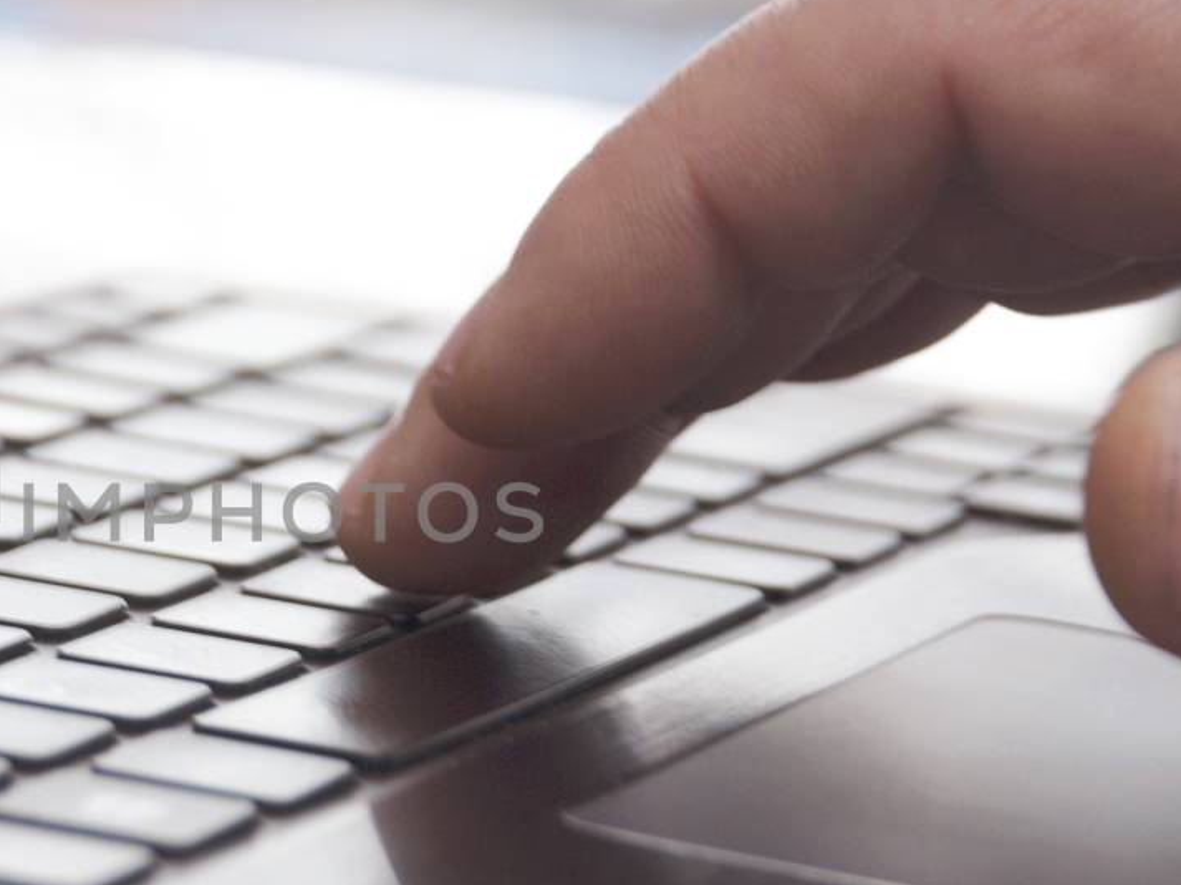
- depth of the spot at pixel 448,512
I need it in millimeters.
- 311 millimeters
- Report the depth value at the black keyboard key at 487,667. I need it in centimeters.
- 29.8 centimeters
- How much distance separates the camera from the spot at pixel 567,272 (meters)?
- 0.309 meters
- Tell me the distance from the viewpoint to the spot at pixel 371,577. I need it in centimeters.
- 31.3 centimeters
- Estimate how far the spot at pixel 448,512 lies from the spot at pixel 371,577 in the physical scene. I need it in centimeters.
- 0.8 centimeters
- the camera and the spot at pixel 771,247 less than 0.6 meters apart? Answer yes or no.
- yes
